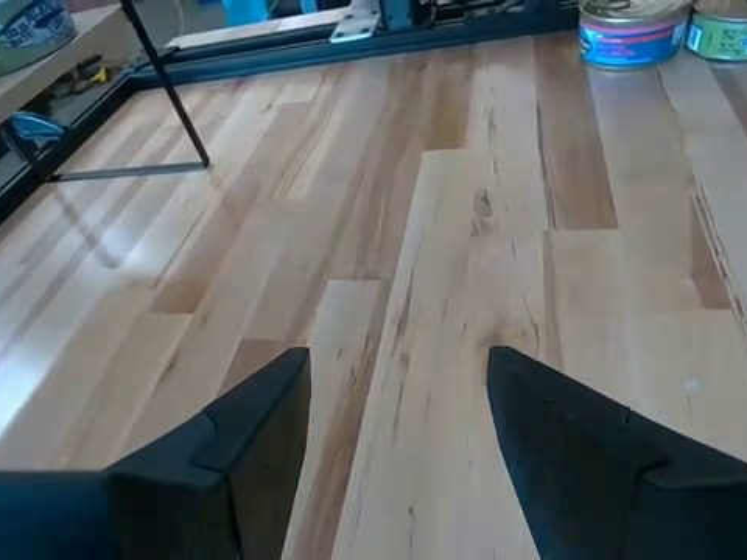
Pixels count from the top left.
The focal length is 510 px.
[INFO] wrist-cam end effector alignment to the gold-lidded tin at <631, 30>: 8.2 in right, 4.4 in up
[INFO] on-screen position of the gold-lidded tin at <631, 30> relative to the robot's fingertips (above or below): above
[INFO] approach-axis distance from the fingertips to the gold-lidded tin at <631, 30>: 14.0 in
